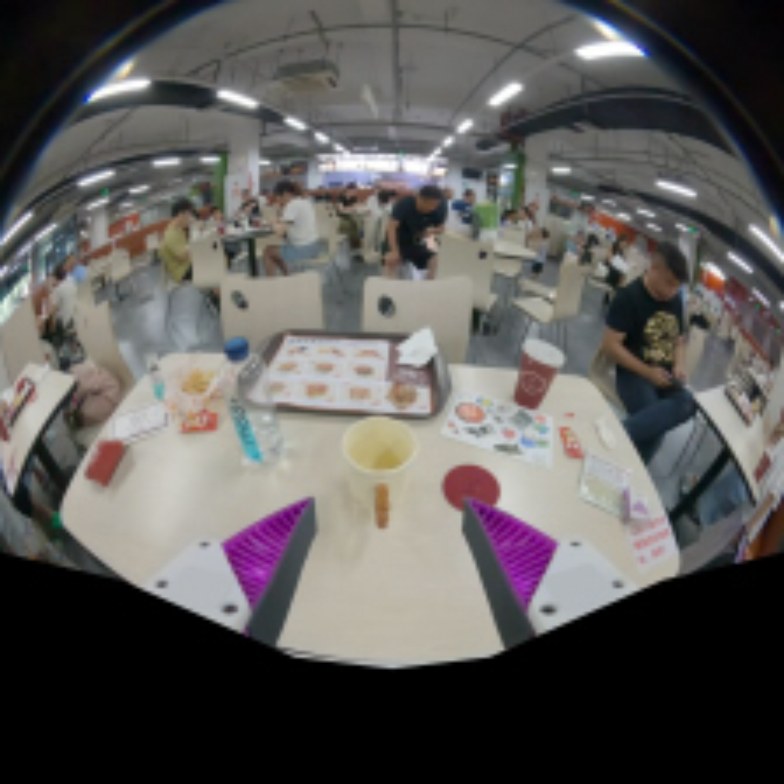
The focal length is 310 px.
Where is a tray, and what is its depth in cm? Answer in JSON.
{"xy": [435, 372], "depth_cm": 62.5}
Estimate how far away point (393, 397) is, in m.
0.586
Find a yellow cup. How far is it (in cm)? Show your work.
Location: (379, 453)
Opposite edges: (360, 501), (389, 422)
Size in the image = sqrt((389 - 360)^2 + (501 - 422)^2) = 84 px
Physical size ≈ 11.0 cm
Distance from the camera = focal length * physical size / size in the image = 310 * 11.0 / 84 = 40.6 cm
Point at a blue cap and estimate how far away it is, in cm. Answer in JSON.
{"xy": [239, 348], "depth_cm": 32.3}
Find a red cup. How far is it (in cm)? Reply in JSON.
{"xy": [540, 362], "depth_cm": 51.8}
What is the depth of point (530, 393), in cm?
56.4
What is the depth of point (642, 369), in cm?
98.7
